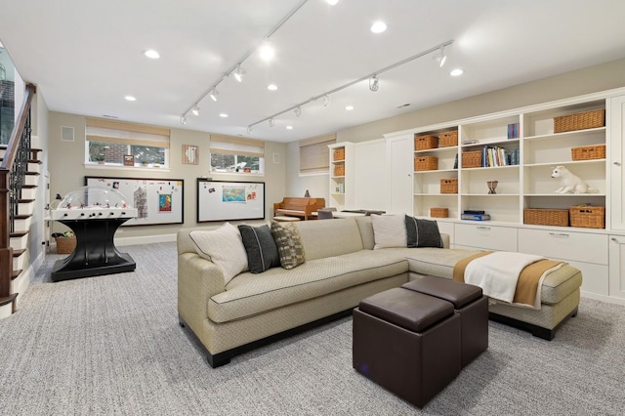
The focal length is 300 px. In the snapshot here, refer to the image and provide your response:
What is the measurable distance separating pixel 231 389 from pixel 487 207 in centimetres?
416

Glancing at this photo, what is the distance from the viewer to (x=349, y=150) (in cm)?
610

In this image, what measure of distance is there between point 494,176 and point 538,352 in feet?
9.32

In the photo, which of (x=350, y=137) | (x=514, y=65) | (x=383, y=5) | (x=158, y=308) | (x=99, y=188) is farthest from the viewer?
(x=350, y=137)

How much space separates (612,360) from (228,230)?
2.83 metres

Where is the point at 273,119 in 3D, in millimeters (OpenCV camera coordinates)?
(-758, -1737, 5898)

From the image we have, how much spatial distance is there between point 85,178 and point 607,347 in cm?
753

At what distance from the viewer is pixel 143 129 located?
628cm

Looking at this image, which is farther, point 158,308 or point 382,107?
point 382,107

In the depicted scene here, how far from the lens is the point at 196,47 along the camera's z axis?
3.02 metres

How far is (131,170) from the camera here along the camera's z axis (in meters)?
6.20

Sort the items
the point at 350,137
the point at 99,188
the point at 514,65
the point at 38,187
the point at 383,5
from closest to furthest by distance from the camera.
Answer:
the point at 383,5 → the point at 514,65 → the point at 38,187 → the point at 99,188 → the point at 350,137

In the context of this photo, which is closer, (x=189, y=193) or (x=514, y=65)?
(x=514, y=65)

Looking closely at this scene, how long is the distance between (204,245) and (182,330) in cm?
77

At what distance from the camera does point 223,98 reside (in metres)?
4.61

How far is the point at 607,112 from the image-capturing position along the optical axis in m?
3.10

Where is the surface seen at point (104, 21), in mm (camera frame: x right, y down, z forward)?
(-1795, -1609, 2596)

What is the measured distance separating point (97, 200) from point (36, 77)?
1.84 m

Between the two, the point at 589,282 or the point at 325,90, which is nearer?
the point at 589,282

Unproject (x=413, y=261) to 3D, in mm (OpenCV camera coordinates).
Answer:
(1027, 541, 3049)

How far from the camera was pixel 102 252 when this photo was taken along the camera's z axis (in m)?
4.13

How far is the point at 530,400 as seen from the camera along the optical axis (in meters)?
1.59

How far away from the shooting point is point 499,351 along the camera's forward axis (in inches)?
82.5
